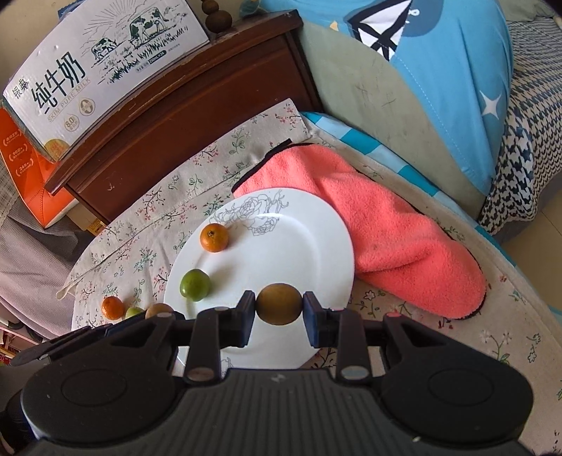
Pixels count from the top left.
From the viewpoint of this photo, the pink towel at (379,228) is 0.208 metres away.
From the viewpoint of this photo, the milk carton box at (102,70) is 0.281 metres away.
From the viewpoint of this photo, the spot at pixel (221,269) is 0.268 metres away.
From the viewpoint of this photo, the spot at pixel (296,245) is 0.243 metres away.
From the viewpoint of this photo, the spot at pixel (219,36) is 0.335 metres away.
